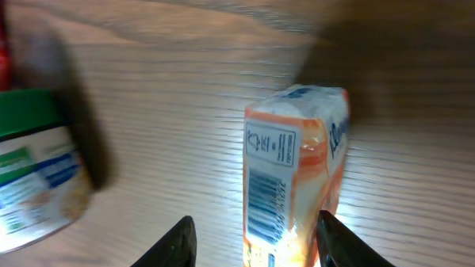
[request] Is the green Knorr lid less than 40 cm from the gripper's fingertips?
[reply] Yes
[request] Which direction, up or down in its own view, must the hand go to point right at the small orange-and-white tissue pack?
[reply] Up
[request] How far laterally do the gripper fingers have to travel to be aligned with the small orange-and-white tissue pack?
[reply] 1.3 cm to the right
